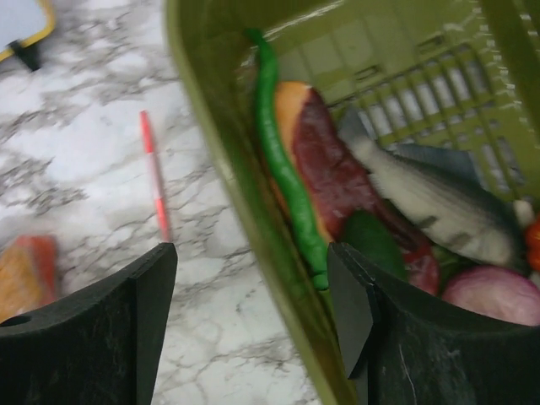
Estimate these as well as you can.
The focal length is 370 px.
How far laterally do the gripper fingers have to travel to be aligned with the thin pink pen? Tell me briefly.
Roughly 109 millimeters left for the thin pink pen.
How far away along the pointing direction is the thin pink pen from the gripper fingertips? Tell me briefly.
185 millimeters forward.
